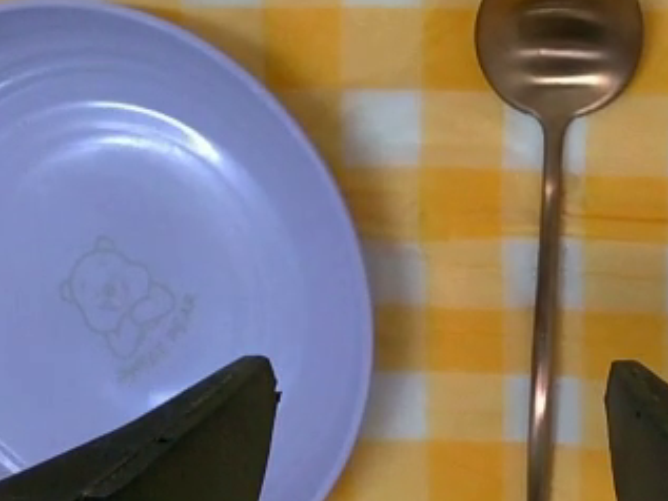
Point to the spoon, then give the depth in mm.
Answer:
(546, 257), 253 mm

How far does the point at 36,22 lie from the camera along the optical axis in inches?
10.79

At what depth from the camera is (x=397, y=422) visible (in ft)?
0.92

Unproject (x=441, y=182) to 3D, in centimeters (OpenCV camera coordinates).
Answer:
(3.4, -2.2, 26.1)

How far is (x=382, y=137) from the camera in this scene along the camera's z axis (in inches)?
10.38

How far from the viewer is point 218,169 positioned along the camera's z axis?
28.0 cm

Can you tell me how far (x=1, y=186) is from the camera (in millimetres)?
307

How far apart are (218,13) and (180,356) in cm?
11.7

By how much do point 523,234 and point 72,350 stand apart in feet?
0.55

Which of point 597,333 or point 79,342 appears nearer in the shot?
point 597,333

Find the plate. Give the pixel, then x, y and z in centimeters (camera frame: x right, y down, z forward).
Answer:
[95,257], at (-8.1, 0.3, 30.3)

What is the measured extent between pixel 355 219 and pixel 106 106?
0.297 feet

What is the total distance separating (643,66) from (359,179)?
0.311ft

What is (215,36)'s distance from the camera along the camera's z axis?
0.897ft

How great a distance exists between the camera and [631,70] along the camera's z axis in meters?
0.23

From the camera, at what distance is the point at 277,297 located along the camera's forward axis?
0.933 ft

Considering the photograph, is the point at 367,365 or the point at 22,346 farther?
the point at 22,346

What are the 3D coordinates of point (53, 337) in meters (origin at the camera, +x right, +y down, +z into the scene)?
(-0.098, 0.031, 0.314)
